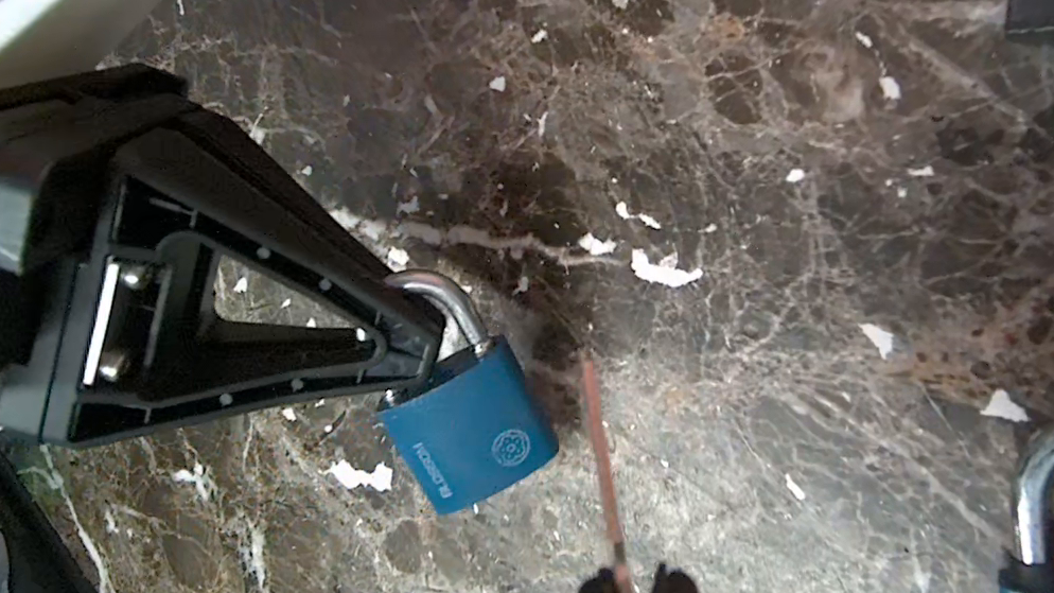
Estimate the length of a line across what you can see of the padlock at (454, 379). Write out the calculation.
Real size ≈ 3.7 cm
Opposite edges: (380, 417), (513, 350)
Apparent size = sqrt((513 - 380)^2 + (417 - 350)^2) = 149 px
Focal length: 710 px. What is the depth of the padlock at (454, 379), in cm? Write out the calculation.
Depth = focal length * real size / apparent size = 710 * 3.7 / 149 = 17.6 cm
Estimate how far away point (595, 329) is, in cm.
20.4
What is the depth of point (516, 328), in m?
0.22
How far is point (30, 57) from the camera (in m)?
0.14
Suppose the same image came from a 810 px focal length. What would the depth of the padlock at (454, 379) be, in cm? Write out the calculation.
Depth = focal length * real size / apparent size = 810 * 3.7 / 149 = 20.1 cm
